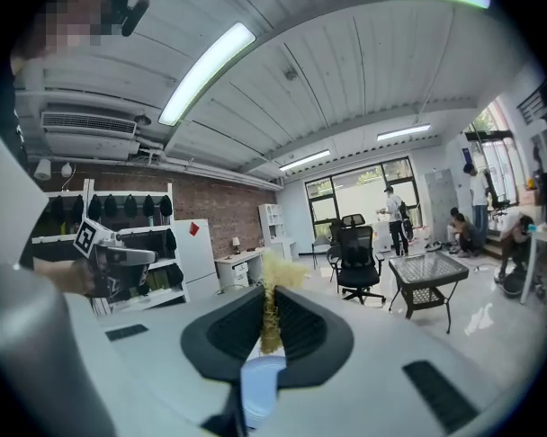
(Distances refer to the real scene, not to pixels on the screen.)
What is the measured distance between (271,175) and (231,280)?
347.0 cm

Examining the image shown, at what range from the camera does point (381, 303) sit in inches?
53.15

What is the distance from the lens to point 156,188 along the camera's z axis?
1848mm

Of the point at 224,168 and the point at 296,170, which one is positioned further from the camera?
the point at 296,170

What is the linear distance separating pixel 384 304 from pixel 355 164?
13.231ft

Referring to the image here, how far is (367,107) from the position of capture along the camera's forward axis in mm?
1694

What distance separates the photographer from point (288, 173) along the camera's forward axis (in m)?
4.497

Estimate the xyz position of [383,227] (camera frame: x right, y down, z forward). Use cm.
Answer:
(296.5, 25.0, 309.1)

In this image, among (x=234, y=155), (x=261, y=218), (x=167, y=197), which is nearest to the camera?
(x=167, y=197)

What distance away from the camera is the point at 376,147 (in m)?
3.227

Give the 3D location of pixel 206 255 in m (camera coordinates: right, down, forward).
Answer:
(-1.014, 0.568, 1.886)

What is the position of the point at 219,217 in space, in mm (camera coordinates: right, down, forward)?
(-1217, -31, 2954)

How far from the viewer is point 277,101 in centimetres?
157.1

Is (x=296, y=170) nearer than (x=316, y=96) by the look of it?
No

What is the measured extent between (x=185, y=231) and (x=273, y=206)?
291.0cm

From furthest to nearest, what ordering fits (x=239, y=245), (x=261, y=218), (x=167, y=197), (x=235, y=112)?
(x=261, y=218)
(x=239, y=245)
(x=235, y=112)
(x=167, y=197)

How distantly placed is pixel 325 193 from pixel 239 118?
144.20 inches

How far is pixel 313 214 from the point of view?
15.776 feet

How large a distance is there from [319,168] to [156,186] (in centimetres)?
437.7

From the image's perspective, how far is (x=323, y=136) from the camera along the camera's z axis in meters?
2.327

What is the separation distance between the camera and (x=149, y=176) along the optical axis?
175.6cm

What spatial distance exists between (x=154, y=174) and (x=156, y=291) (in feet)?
6.183

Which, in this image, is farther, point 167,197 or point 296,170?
point 296,170
